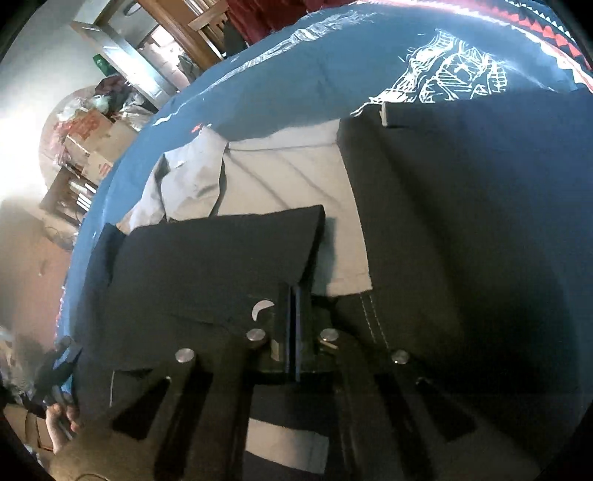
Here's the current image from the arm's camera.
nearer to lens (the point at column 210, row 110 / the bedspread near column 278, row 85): bedspread near column 278, row 85
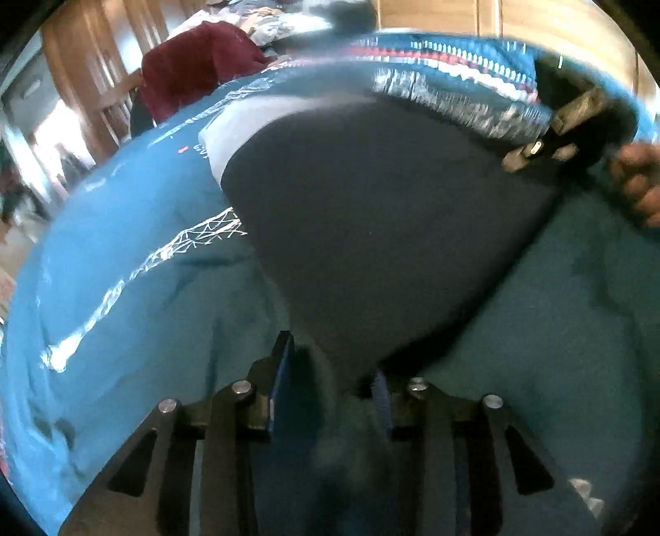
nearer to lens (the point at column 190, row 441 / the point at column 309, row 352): point at column 190, row 441
